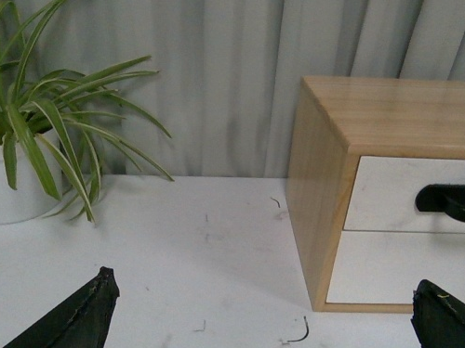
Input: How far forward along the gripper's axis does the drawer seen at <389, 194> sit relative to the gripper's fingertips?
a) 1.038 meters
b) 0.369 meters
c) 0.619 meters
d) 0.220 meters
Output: d)
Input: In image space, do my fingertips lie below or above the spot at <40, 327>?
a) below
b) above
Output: b)
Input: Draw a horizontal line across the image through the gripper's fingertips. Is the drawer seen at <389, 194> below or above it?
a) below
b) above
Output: b)
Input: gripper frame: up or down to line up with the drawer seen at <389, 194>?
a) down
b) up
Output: a)
